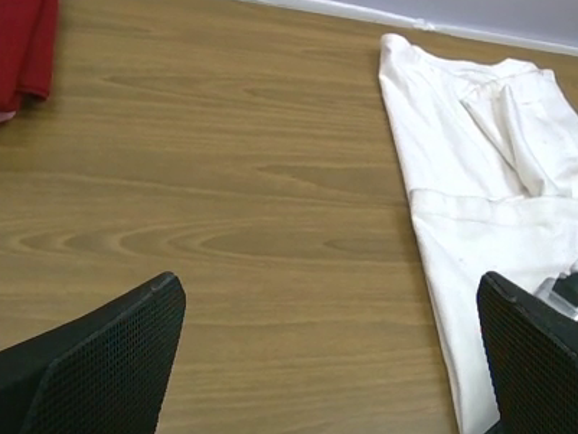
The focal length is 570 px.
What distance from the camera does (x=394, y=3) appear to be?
0.67 metres

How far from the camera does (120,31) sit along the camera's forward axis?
1.785ft

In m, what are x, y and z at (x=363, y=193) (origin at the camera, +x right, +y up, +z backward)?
(0.066, 0.020, -0.489)

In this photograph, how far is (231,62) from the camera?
0.55 metres

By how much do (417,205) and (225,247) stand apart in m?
0.16

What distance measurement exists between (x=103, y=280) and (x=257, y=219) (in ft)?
0.40

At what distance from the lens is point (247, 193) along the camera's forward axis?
464 mm

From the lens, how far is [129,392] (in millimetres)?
119

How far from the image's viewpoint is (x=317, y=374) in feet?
1.27

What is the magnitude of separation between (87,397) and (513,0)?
71.3 cm

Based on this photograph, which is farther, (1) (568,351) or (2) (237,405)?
(2) (237,405)

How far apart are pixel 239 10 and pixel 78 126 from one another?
228 millimetres

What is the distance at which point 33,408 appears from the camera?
8.6 centimetres

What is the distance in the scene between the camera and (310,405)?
372 mm

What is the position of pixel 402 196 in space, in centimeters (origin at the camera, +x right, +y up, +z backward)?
(10.2, 1.8, -49.7)

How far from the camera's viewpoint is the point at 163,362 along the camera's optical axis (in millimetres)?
140

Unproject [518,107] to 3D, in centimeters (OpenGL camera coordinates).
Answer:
(24.2, 11.6, -57.2)

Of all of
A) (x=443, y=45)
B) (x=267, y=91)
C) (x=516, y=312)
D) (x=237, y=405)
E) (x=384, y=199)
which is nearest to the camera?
(x=516, y=312)

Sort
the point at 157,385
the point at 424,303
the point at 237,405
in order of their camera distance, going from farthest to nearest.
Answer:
the point at 424,303, the point at 237,405, the point at 157,385

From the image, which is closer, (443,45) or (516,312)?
(516,312)

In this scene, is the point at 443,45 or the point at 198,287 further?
the point at 443,45

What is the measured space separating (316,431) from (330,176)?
0.712ft

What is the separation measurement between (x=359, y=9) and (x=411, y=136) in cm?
21.3
